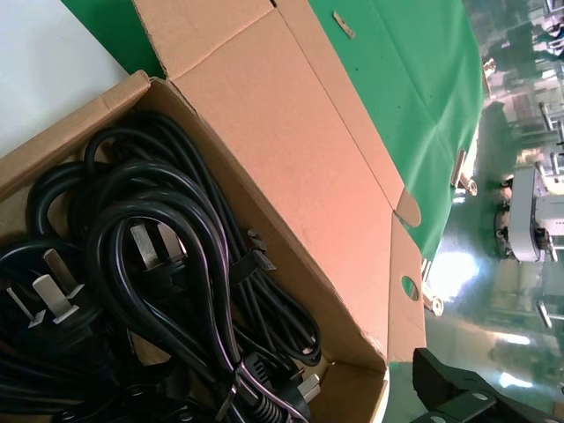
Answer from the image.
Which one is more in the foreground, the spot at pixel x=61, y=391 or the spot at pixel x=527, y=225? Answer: the spot at pixel x=61, y=391
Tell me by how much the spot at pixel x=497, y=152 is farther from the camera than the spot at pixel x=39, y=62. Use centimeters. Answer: 307.1 centimeters
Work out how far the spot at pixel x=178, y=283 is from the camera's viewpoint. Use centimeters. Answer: 15.3 centimeters
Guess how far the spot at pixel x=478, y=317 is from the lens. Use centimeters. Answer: 262.3 centimeters
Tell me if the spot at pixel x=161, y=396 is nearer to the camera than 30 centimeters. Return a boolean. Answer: true
